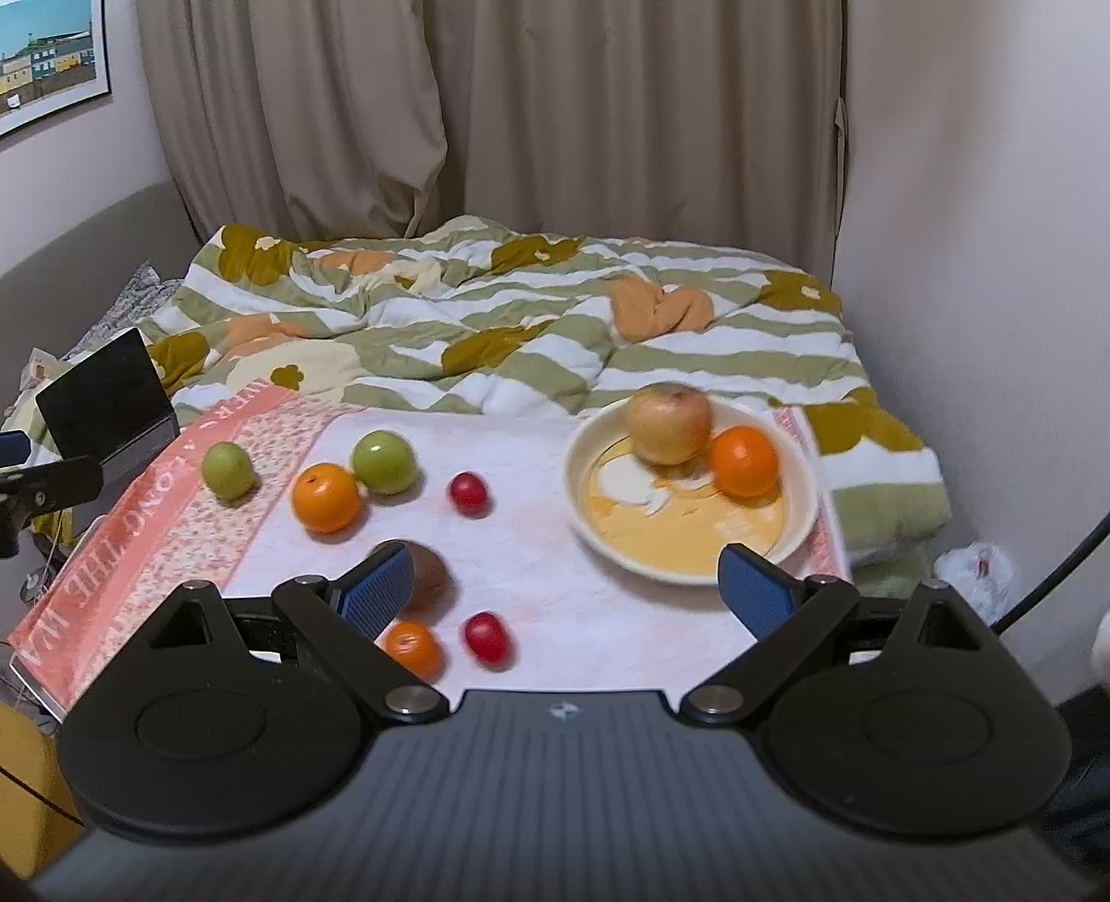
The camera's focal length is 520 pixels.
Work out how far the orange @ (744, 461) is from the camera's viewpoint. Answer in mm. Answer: About 380 millimeters.
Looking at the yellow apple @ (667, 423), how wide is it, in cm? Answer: About 7.0 centimeters.
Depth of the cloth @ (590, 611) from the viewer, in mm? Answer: About 336 millimeters.
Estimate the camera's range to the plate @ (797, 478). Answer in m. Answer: About 0.387 meters.
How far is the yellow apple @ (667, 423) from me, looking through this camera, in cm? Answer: About 39.5 centimeters.
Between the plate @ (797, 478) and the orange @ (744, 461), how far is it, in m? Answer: About 0.052 meters.
